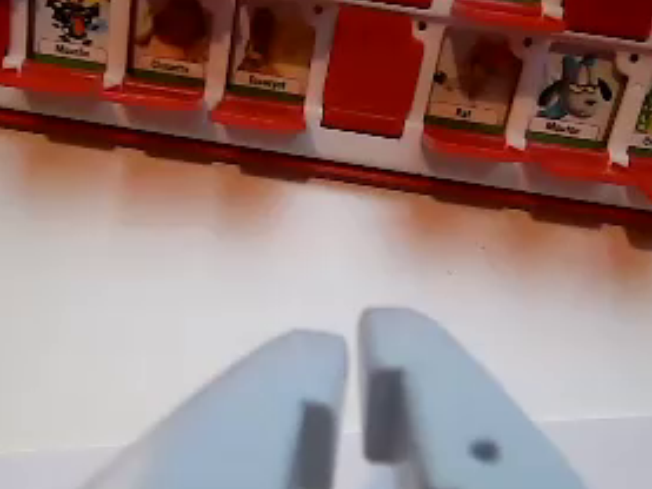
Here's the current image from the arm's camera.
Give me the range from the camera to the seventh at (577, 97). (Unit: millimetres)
252 millimetres
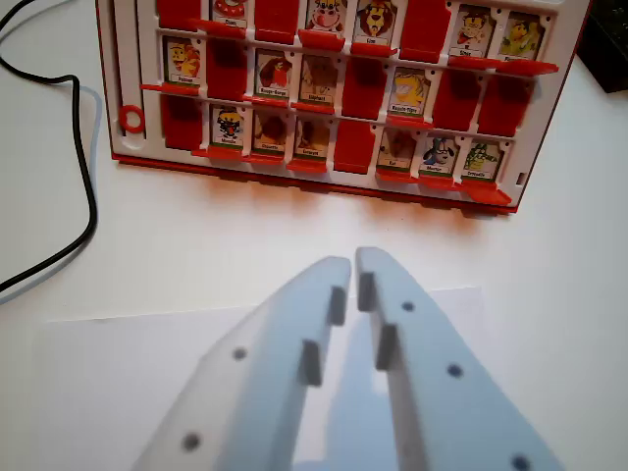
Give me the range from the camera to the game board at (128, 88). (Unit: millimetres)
241 millimetres
